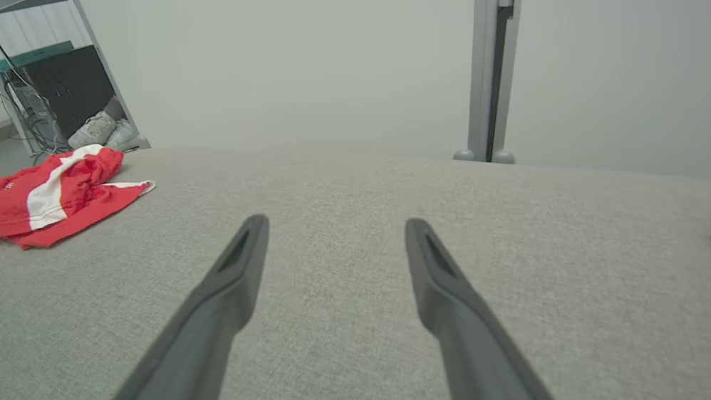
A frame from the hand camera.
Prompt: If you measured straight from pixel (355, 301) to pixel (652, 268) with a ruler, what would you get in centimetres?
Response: 19.9

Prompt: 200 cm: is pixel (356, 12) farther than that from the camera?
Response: no

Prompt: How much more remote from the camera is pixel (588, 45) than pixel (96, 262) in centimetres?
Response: 21.4

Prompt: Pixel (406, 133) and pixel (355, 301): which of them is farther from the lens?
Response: pixel (406, 133)

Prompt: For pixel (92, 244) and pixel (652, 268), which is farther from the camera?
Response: pixel (92, 244)

